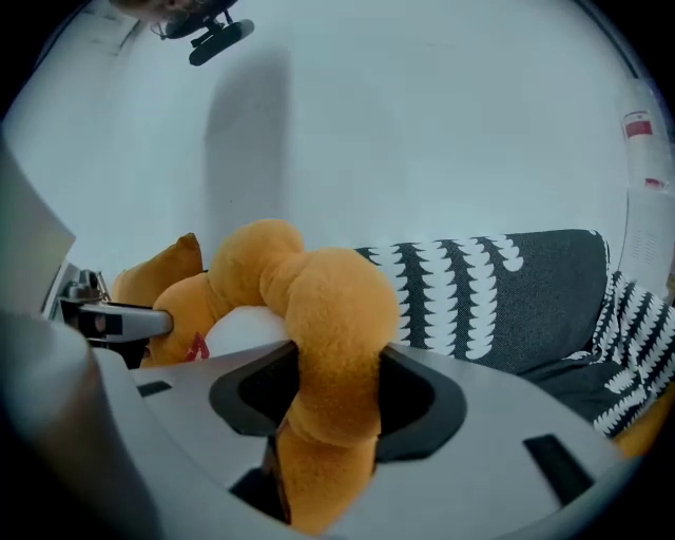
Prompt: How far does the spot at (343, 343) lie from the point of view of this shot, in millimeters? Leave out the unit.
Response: 78

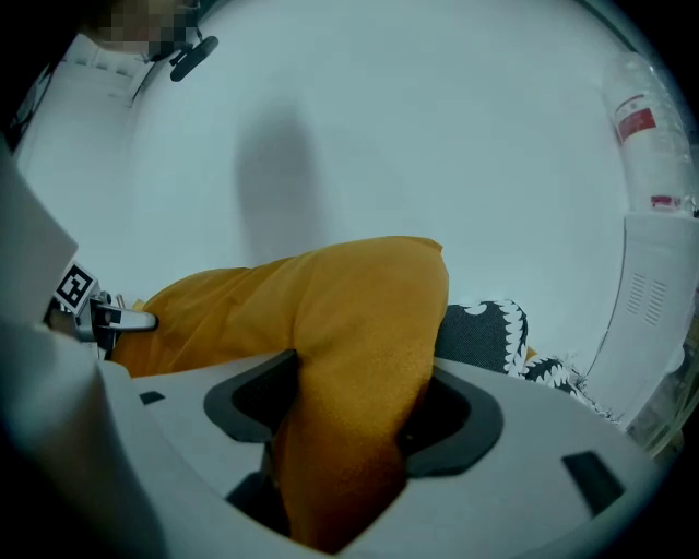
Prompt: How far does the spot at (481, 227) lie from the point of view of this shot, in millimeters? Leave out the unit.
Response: 243

